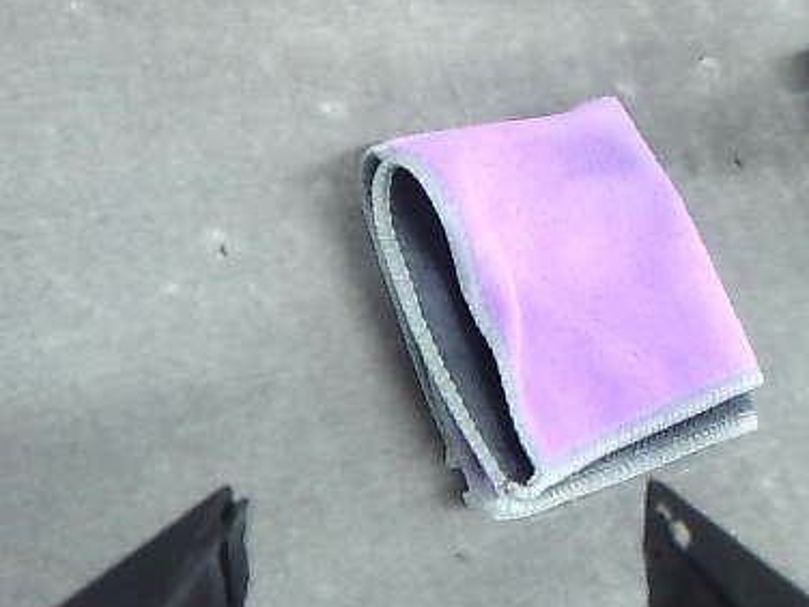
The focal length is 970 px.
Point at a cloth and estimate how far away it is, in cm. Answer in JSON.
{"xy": [575, 295], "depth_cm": 34.0}
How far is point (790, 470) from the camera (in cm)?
35.6
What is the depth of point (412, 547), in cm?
29.9
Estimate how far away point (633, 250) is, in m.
0.35
